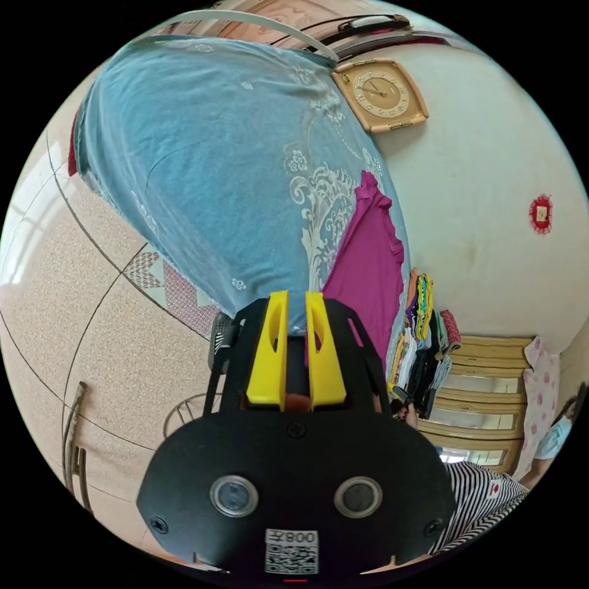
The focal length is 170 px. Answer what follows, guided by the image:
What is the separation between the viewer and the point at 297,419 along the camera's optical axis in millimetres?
50

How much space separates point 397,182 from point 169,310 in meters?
1.571

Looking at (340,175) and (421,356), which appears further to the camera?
(421,356)

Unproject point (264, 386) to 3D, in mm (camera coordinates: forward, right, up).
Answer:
(65, -13, -36)

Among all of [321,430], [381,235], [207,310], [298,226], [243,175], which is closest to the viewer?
[321,430]

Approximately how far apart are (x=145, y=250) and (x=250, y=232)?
69.5 cm

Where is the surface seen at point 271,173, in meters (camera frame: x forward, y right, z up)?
(0.238, -0.042, 0.207)

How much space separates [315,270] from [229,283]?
0.522ft

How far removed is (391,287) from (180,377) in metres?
1.166

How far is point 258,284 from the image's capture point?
281 millimetres

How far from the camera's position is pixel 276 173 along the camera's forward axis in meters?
0.246

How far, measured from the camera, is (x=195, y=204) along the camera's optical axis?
178 mm

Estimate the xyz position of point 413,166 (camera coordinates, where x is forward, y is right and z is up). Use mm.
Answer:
(761, 759, 867)

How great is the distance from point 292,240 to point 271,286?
83mm

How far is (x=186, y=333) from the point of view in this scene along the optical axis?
2.373ft

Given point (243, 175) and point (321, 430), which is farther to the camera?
point (243, 175)

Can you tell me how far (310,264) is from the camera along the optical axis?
31.0 centimetres

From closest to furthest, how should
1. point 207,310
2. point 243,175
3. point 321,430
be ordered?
point 321,430 → point 243,175 → point 207,310

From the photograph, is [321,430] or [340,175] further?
[340,175]

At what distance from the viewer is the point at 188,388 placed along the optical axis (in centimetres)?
72.2

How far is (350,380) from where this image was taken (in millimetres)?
67

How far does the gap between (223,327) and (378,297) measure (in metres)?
0.723

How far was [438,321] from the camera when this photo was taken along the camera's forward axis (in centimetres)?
146.0
